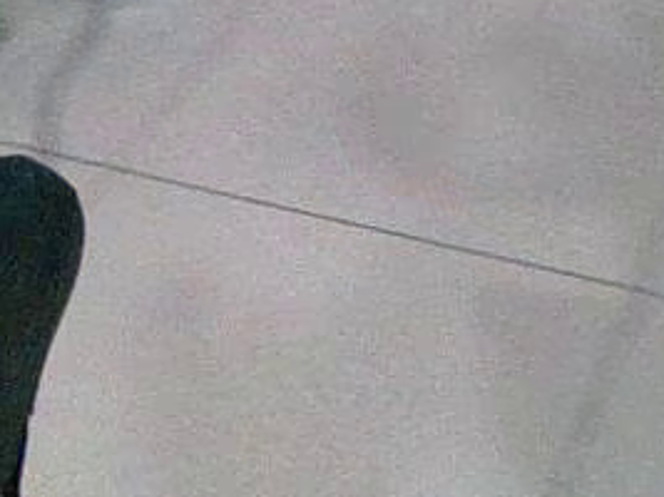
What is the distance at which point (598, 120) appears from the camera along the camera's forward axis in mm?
884

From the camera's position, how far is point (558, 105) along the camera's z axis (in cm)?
90.7

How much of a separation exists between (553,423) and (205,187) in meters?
0.411

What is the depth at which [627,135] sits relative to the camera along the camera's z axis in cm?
86.6

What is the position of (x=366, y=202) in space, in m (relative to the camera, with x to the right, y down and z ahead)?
(0.032, -0.042, 0.905)

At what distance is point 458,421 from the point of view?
0.755 meters

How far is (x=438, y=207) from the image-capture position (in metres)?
0.880

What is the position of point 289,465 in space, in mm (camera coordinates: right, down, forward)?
(-31, 159, 771)

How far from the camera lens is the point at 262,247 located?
35.79 inches

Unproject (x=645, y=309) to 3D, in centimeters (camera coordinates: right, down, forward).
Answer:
(23.2, 4.4, 76.5)

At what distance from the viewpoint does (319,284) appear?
0.866 metres

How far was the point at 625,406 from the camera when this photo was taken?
724 millimetres

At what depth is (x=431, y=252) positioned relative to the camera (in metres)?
0.854
